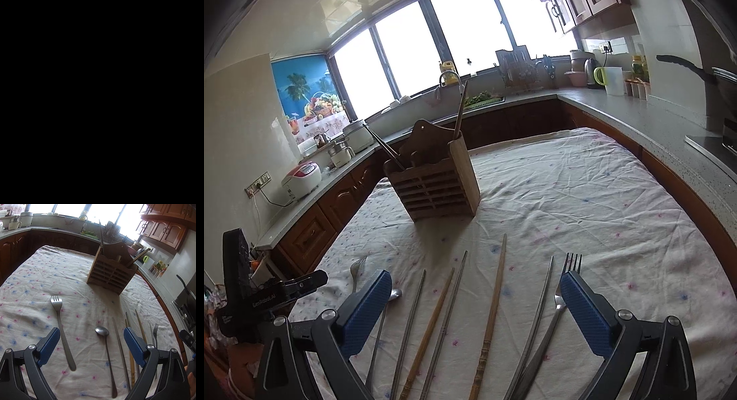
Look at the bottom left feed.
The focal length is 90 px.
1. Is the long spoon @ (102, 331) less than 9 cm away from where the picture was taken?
No.
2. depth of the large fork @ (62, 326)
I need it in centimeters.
18.2 cm.
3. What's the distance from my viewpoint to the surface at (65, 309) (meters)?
0.216 m.
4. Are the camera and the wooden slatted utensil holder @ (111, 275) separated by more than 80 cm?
No.
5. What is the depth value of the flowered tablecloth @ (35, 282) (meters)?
0.228 m.
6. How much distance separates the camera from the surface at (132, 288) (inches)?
18.7 in.
